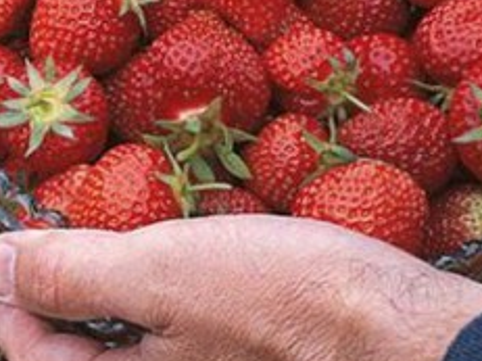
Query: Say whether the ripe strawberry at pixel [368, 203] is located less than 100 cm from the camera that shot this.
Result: Yes.
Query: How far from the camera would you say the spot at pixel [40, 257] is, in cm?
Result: 77.8 cm.
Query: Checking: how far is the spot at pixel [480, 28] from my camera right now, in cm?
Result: 80.7 cm.
